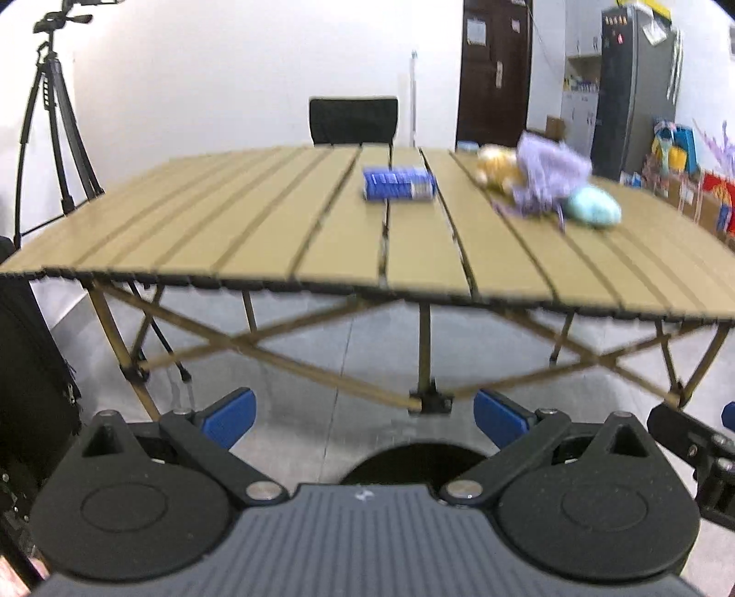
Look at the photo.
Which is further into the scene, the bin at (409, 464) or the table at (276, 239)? the bin
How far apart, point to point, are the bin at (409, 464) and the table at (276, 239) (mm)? 292 millimetres
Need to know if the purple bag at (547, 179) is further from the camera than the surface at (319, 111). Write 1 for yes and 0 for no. 0
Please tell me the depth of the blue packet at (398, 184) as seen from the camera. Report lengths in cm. 33.8 centimetres
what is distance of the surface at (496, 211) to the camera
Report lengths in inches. 13.3 inches
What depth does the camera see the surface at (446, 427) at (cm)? 68.6 centimetres
